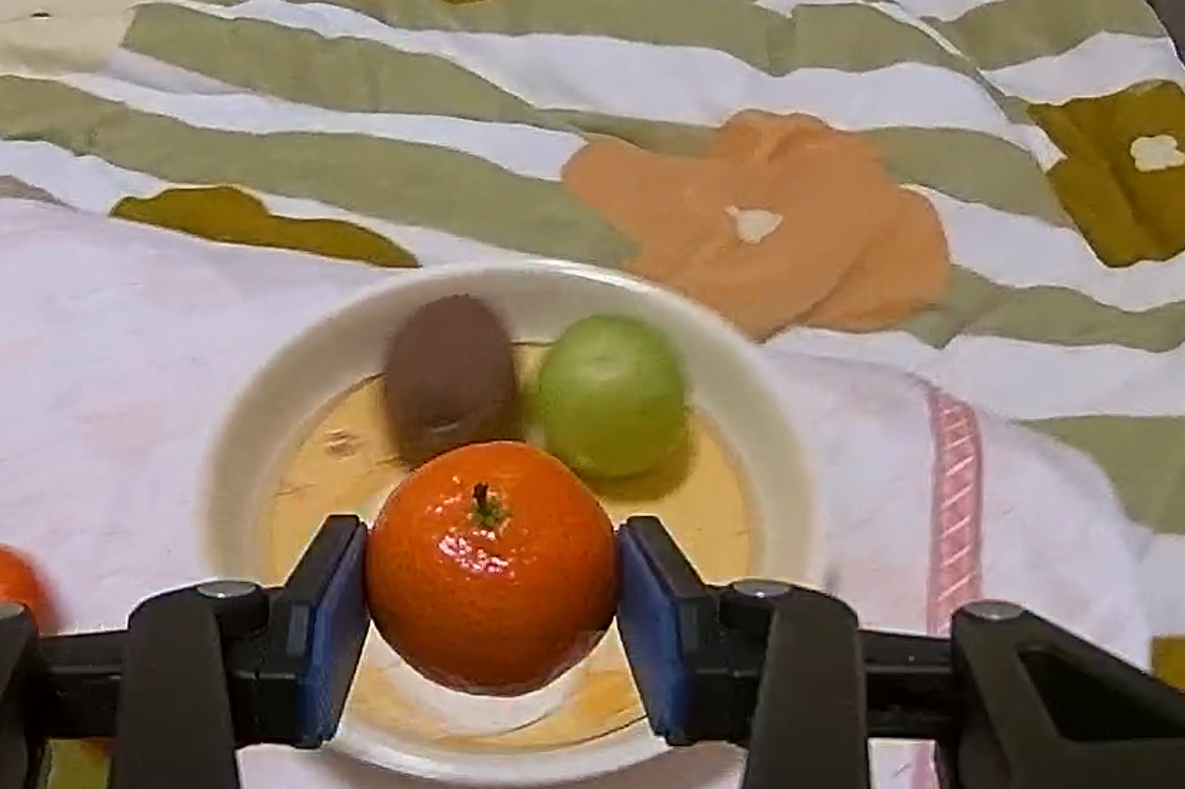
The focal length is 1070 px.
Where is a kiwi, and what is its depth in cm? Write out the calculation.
Position in the image: (452, 372)
Edges: (380, 396), (516, 357)
Apparent size = √((516 - 380)² + (396 - 357)²) = 141 px
True size ≈ 4.7 cm
Distance from the camera = focal length · true size / apparent size = 1070 · 4.7 / 141 = 35.7 cm
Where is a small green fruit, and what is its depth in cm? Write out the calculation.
Position in the image: (609, 393)
Edges: (610, 315), (610, 479)
Apparent size = 479 - 315 = 164 px
True size ≈ 5.3 cm
Distance from the camera = focal length · true size / apparent size = 1070 · 5.3 / 164 = 34.6 cm
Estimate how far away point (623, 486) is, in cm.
35.1
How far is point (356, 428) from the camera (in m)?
0.370
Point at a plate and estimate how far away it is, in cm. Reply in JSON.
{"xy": [256, 440], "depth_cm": 34.8}
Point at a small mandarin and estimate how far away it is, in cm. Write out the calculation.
Position in the image: (492, 565)
Edges: (416, 469), (567, 671)
Apparent size = √((567 - 416)² + (671 - 469)²) = 252 px
True size ≈ 3.2 cm
Distance from the camera = focal length · true size / apparent size = 1070 · 3.2 / 252 = 13.6 cm
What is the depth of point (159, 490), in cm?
35.6
